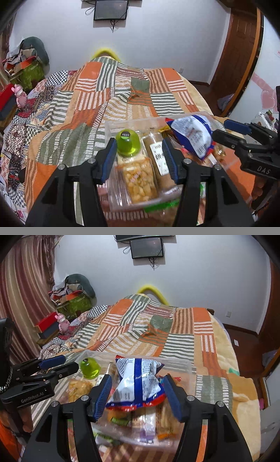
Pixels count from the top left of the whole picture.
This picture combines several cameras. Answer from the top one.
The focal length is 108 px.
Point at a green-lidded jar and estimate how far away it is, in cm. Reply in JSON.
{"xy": [128, 143], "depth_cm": 17.5}
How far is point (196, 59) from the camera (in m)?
1.576
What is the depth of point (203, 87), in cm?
195.2
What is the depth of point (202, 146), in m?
0.145
